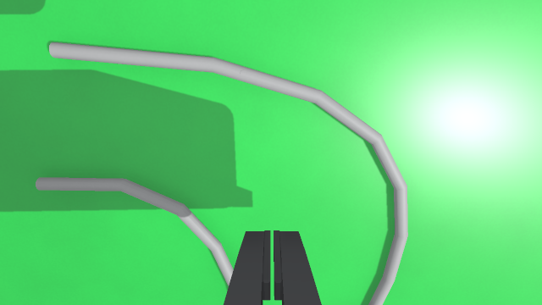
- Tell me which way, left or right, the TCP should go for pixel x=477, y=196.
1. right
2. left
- 1. right
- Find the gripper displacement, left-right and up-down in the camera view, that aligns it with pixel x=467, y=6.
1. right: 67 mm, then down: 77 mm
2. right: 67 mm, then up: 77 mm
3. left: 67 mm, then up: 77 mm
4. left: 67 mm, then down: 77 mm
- 2. right: 67 mm, then up: 77 mm
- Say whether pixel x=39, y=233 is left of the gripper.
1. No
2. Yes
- 2. Yes
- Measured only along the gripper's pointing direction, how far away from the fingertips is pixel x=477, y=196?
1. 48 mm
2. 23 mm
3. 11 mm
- 2. 23 mm
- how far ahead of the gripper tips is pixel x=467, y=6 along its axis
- 23 mm
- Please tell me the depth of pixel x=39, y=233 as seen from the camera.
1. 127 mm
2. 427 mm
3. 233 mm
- 1. 127 mm
